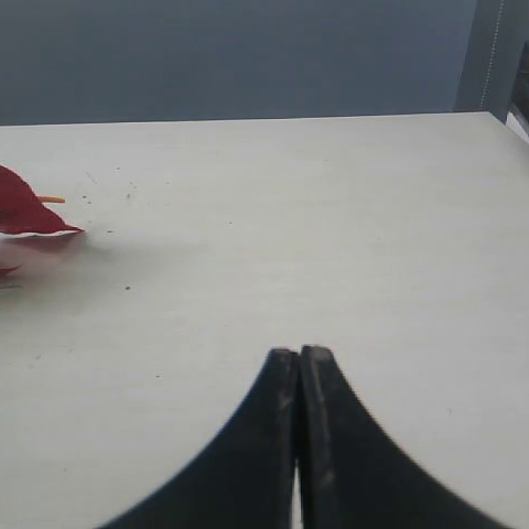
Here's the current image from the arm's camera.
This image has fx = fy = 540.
**In gripper-forward terms, how far away is the red petals near (1, 204) from the tips? [millimetres] Roughly is fine.**
I'd say 289mm.

**In this picture, the red petals near (1, 204) is left of the gripper or right?**
Hmm, left.

